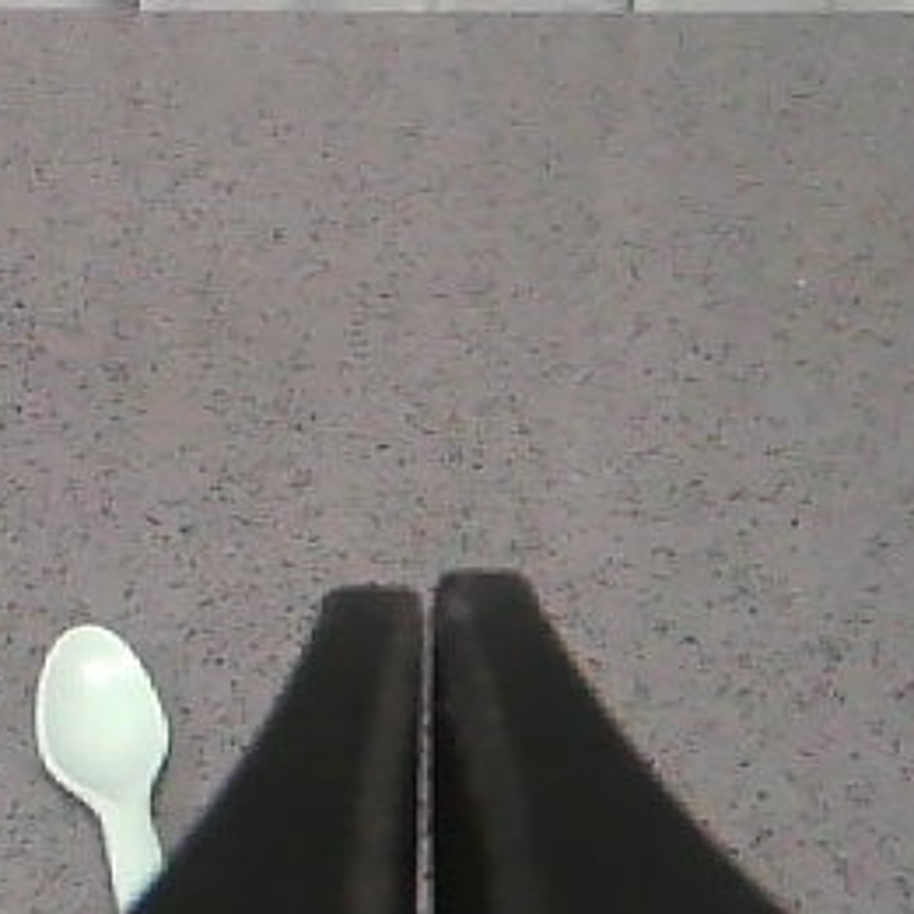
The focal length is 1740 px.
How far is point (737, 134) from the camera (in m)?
0.741
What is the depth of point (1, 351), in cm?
58.4
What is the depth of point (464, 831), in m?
0.101
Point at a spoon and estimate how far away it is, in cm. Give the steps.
Position in the image: (99, 719)
Opposite edges: (64, 787), (167, 734)
Apparent size = sqrt((167 - 64)^2 + (787 - 734)^2) = 116 px
Physical size ≈ 2.9 cm
Depth = focal length * physical size / apparent size = 1740 * 2.9 / 116 = 43.5 cm
